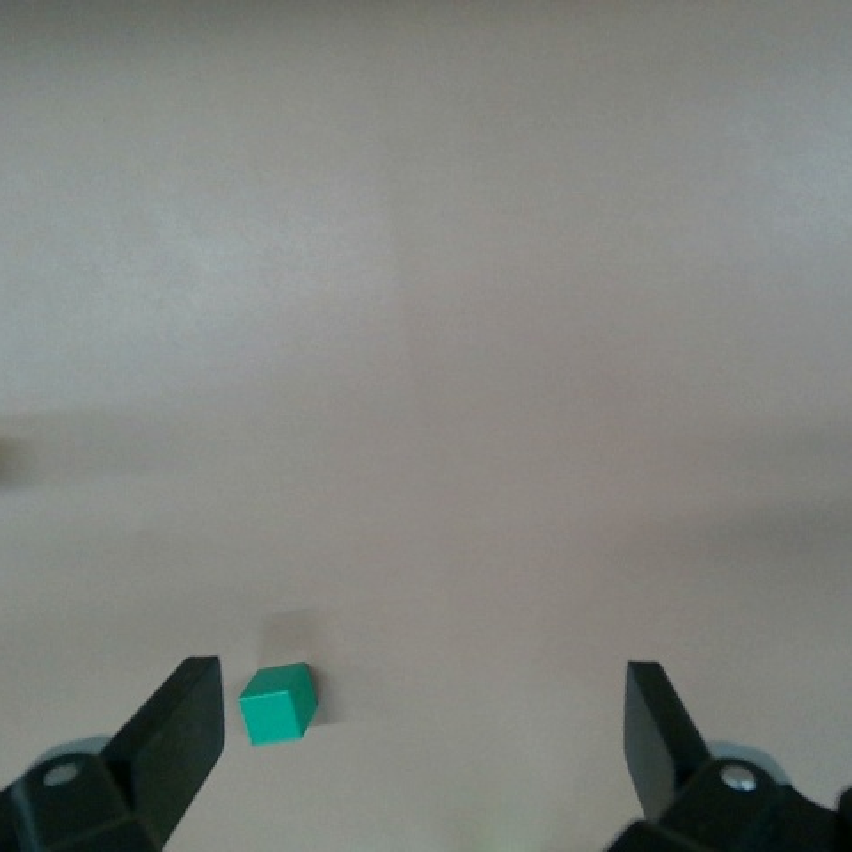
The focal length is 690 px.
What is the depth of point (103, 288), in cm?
59.8
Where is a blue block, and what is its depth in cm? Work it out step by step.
Position in the image: (277, 702)
Endpoints: (242, 710), (316, 698)
Size in the image = √((316 − 242)² + (710 − 698)²) = 75 px
True size ≈ 6.6 cm
Distance from the camera = focal length × true size ÷ size in the image = 690 × 6.6 ÷ 75 = 60.7 cm
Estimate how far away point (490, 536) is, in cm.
61.4
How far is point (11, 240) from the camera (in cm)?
59.5
